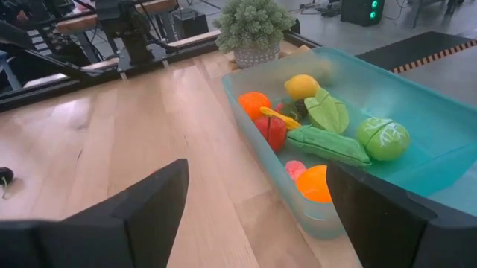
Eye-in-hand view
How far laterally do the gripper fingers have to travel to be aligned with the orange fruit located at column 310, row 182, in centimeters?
Right: 5.4 cm.

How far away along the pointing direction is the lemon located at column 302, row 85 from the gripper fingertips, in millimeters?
271 mm.

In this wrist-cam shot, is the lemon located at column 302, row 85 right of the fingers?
Yes.

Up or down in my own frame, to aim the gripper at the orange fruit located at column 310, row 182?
Down.

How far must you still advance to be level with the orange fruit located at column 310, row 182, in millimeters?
90 mm.

